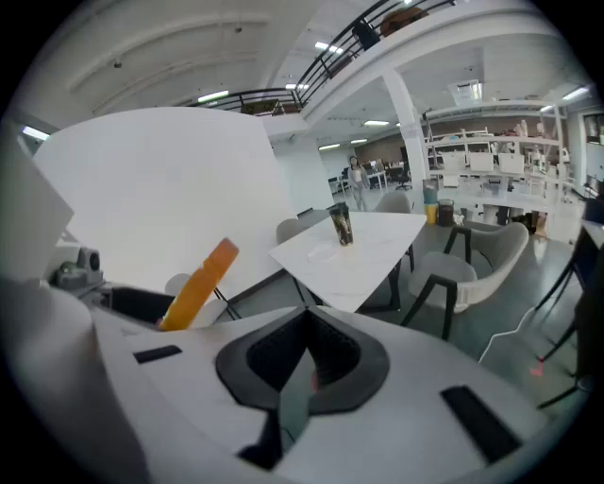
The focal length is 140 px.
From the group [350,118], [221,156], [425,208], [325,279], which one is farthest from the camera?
[350,118]

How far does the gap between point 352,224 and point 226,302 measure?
119.3 cm

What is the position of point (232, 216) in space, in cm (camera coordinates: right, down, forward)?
(-81.6, -27.1, 151.0)

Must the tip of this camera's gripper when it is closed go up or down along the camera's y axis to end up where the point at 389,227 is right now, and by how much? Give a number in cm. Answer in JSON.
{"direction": "up", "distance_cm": 12.1}

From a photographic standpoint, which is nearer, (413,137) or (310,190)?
(413,137)

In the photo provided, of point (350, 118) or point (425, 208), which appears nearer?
point (425, 208)

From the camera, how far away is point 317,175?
5.085 m

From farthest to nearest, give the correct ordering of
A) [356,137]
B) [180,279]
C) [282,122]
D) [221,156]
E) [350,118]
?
[356,137], [350,118], [282,122], [221,156], [180,279]

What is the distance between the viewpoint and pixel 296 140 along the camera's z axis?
13.694ft

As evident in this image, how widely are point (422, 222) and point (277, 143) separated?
5.123m

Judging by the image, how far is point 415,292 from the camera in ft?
2.075

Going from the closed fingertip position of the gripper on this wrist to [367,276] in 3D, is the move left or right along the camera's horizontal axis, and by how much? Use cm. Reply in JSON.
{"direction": "right", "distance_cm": 21.4}

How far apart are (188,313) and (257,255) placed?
174.9 cm

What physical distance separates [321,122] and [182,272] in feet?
15.468

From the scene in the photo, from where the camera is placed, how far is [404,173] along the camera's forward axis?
435.3 cm

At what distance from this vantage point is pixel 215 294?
1.224 metres

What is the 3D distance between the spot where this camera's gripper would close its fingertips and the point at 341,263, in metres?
0.476

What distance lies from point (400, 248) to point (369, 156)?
6.391 meters

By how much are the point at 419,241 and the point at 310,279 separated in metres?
1.786

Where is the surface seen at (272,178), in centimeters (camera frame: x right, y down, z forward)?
(-40.0, -77.9, 166.9)

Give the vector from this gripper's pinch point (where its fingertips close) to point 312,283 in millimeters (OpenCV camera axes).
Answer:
(38, 102, 403)

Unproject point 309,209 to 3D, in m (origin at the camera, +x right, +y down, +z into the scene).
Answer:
(0.174, -1.171, 5.232)

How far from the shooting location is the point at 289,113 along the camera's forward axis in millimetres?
3180

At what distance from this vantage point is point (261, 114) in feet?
10.352

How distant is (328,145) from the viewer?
16.875 feet

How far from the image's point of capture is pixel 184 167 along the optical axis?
1.135 m

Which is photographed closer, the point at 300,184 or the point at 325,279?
the point at 325,279
